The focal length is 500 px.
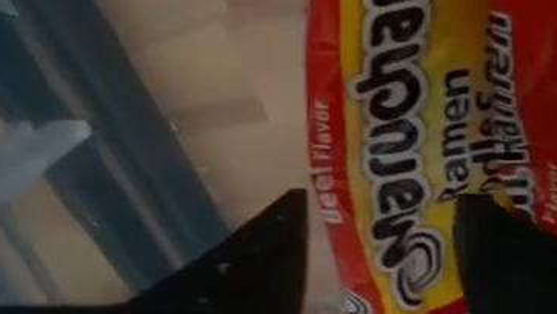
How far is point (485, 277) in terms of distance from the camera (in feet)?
0.279

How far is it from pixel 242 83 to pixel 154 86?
1.79 inches

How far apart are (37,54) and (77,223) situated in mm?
112

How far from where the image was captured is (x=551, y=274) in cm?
6.5

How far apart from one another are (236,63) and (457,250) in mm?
134

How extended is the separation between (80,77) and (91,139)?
3.6cm

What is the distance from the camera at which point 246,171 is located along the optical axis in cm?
24.1

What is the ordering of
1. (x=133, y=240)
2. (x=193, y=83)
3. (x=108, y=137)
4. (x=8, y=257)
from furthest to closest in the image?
(x=8, y=257) > (x=133, y=240) > (x=108, y=137) > (x=193, y=83)

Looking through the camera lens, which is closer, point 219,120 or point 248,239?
point 248,239

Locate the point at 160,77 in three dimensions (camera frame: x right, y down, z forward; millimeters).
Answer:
(-51, -36, 229)

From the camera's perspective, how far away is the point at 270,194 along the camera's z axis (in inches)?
9.62

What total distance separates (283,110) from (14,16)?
133 mm

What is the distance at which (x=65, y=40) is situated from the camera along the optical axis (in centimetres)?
23.8

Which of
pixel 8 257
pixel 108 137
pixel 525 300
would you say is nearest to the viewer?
pixel 525 300

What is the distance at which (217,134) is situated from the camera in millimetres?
235

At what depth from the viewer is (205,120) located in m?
0.233

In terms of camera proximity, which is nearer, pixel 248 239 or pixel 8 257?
pixel 248 239

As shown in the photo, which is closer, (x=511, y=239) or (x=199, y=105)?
(x=511, y=239)

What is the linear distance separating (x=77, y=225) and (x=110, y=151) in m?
0.074

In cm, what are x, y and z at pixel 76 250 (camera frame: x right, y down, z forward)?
(-12.5, 5.8, 33.4)

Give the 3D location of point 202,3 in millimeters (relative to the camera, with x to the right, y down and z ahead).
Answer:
(-29, -60, 198)

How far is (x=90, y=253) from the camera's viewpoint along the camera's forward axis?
12.95 inches

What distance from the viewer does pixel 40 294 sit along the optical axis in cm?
38.2
